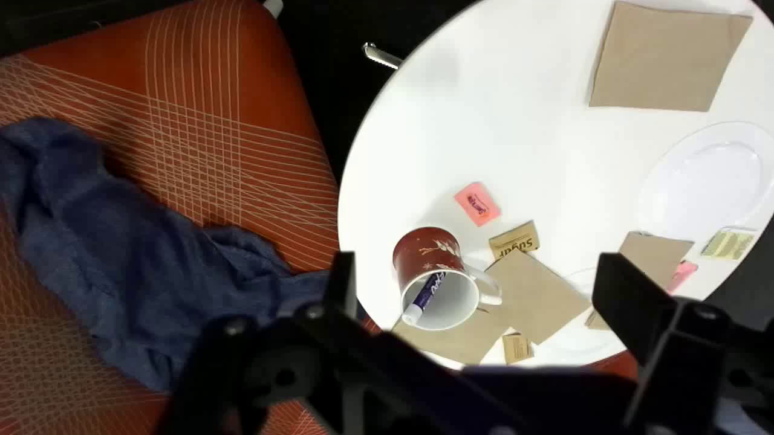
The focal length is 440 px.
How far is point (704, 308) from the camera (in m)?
0.115
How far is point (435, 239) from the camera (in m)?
0.551
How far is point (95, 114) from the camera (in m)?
0.722
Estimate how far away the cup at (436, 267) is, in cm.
54.4
